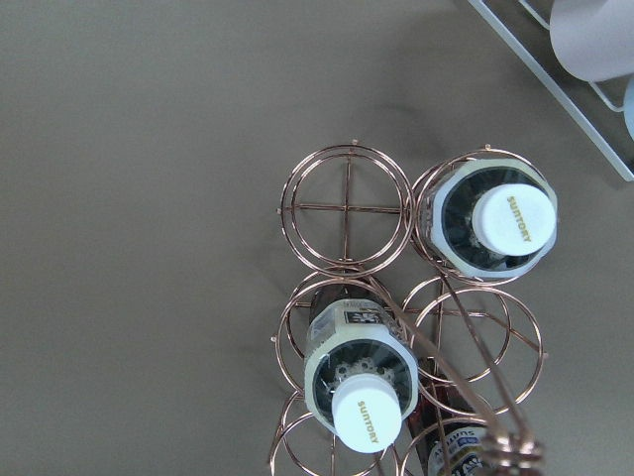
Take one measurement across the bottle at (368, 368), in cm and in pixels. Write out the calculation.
True span ≈ 6.1 cm
Edge pixels: (304, 368), (416, 368)
Apparent span = 416 - 304 = 112 px
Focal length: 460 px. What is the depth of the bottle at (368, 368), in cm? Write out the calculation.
Depth = focal length · true span / apparent span = 460 · 6.1 / 112 = 25.1 cm
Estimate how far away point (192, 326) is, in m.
0.43
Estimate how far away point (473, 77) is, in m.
0.39
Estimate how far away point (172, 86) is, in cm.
40.6
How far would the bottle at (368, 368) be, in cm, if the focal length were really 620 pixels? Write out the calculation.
Depth = focal length · true span / apparent span = 620 · 6.1 / 112 = 33.8 cm
